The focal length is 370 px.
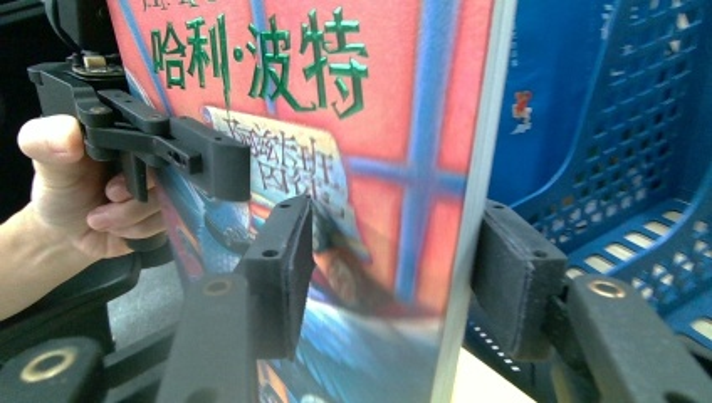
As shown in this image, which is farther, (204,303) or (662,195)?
(662,195)

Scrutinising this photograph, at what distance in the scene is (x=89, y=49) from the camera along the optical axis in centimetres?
17.7

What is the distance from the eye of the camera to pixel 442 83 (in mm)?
69

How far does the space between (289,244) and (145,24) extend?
0.135 meters

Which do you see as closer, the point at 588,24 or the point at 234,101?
the point at 234,101

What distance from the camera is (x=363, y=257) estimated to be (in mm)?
96

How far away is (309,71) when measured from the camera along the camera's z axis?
3.46 inches

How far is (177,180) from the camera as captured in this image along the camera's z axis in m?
0.177

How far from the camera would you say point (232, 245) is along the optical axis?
0.163 meters

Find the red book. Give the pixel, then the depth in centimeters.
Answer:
(336, 168), 9.2 centimeters

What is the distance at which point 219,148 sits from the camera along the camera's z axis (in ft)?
0.422

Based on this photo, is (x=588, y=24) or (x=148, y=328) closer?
(x=588, y=24)

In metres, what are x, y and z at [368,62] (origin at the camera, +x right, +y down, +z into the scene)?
(0.003, -0.029, 0.077)

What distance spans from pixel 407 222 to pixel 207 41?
0.305 feet

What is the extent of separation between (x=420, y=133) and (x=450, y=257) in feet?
0.091

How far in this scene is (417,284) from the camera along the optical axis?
3.45 inches

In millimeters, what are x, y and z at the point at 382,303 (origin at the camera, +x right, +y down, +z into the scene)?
(7, 27, 97)

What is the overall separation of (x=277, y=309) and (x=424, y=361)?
43 mm
